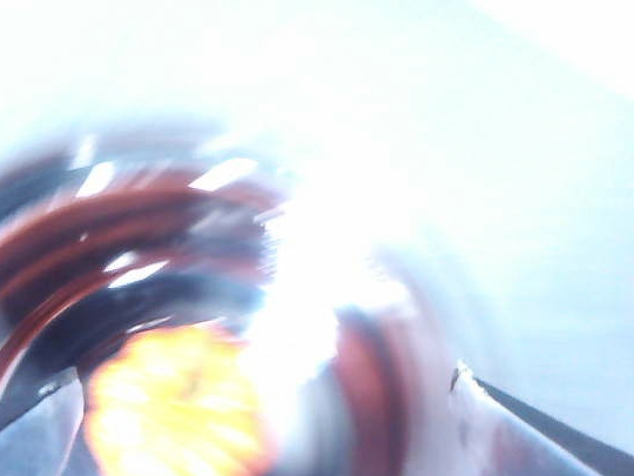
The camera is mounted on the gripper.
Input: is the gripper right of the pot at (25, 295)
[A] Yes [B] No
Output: A
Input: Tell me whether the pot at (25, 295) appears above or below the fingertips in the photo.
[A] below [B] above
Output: B
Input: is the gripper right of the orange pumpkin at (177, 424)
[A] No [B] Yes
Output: B
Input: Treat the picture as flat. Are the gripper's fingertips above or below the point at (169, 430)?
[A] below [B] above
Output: B
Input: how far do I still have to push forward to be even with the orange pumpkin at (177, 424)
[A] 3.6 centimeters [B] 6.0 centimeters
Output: B
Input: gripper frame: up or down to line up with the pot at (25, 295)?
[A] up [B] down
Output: B
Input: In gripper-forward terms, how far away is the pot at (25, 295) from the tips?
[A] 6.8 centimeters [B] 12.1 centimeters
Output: B
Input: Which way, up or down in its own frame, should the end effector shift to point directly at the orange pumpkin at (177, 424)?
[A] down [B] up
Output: A
